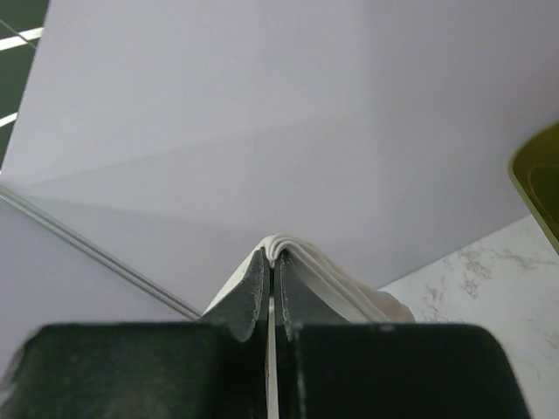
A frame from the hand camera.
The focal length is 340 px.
How far back from the lens is point x=531, y=314?
A) 55.2 centimeters B) 124.9 centimeters C) 36.7 centimeters D) 83.1 centimeters
Answer:
A
How far back from the lens is point x=381, y=290?
A) 87.9 centimeters B) 168.4 centimeters
Answer:
A
How far back from the lens is point x=349, y=33?
A) 83.7 centimeters B) 53.7 centimeters
Answer:
B
How far back from the lens is point x=486, y=207?
A) 68.0 centimeters B) 41.1 centimeters
Answer:
A
How far back from the lens is point x=258, y=174?
A) 170.9 centimeters B) 260.3 centimeters C) 112.2 centimeters D) 73.7 centimeters
Answer:
D
How far back from the lens is point x=443, y=99?
A) 57.1 centimeters B) 27.7 centimeters
Answer:
A
I'd like the distance from the camera to point x=83, y=217.
A) 184.8 centimeters B) 93.3 centimeters
Answer:
B
